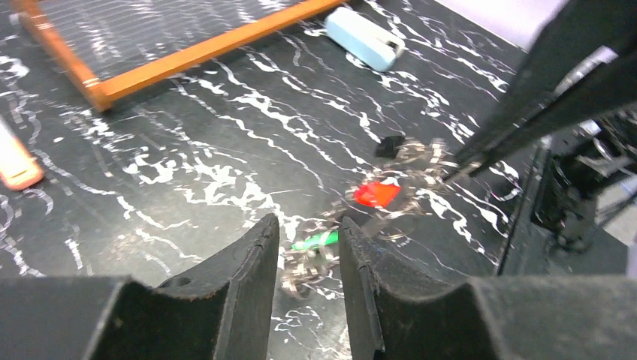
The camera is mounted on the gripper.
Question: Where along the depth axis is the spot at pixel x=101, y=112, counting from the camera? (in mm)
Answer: Its depth is about 321 mm.

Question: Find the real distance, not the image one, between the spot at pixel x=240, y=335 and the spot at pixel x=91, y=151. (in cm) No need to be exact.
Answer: About 30 cm apart.

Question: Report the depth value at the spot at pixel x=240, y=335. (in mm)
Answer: Its depth is about 75 mm.

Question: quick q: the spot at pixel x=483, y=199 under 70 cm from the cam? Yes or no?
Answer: Yes

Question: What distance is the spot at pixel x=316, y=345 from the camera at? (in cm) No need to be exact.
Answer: Somewhere near 26 cm.

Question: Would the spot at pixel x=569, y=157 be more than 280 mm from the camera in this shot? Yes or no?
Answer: Yes

